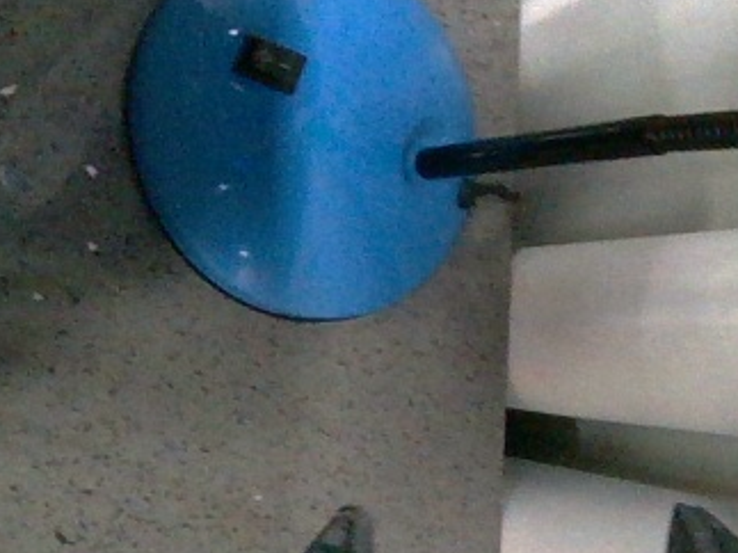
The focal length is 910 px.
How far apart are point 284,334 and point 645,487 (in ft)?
0.512

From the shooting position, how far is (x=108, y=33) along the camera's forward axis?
308 mm

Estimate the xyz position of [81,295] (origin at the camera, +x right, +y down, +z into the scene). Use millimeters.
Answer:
(-92, 7, 299)

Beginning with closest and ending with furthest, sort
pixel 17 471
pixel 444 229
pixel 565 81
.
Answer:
pixel 17 471, pixel 444 229, pixel 565 81

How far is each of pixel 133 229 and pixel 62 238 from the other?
0.076ft

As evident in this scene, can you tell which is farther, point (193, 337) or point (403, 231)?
point (403, 231)

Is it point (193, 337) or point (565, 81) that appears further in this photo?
point (565, 81)

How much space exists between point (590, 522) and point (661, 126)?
17.7cm

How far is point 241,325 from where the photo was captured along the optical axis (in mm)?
329

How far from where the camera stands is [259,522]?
0.328 meters

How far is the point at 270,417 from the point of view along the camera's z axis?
33.3cm

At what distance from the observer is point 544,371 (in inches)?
14.92

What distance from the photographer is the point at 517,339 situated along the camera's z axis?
39.2cm

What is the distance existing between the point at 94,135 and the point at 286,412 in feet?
0.382

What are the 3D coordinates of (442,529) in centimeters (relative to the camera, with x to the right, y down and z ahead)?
(3.1, 10.5, 37.2)

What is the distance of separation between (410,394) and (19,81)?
0.181 m

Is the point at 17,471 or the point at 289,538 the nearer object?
the point at 17,471

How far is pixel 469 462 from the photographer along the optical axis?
1.250 feet

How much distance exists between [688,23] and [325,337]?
17.8 cm

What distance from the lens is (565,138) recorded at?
272 mm

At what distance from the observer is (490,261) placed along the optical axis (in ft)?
1.287

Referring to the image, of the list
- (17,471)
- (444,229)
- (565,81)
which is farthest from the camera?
(565,81)

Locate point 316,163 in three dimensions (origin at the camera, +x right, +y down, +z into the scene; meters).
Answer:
(-0.018, -0.039, 0.321)
